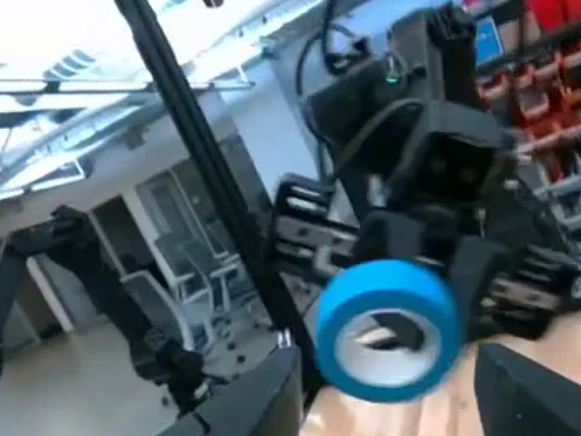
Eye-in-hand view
Q1. Would moving the gripper 180 mm in its pointing direction leave it still before the blue tape roll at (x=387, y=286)?
A1. no

Q2. Does the extended centerline of the gripper come within 40 mm of the blue tape roll?
A2. yes

